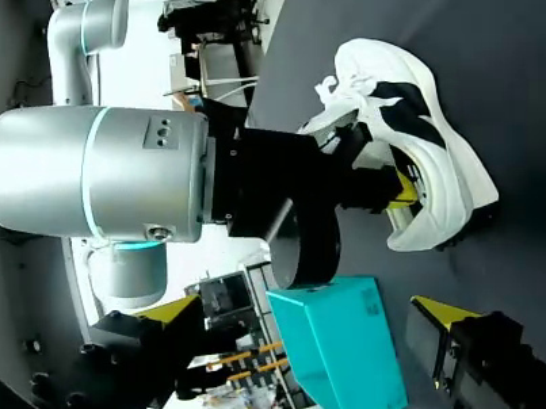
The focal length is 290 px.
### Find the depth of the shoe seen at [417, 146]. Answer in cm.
23.1

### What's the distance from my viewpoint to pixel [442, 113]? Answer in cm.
26.6

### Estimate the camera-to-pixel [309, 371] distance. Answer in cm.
75.4

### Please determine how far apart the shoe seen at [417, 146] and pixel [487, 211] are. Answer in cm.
11.1

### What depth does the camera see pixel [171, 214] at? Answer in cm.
16.9

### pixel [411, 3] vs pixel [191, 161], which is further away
pixel [411, 3]

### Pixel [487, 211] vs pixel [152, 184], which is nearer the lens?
pixel [152, 184]

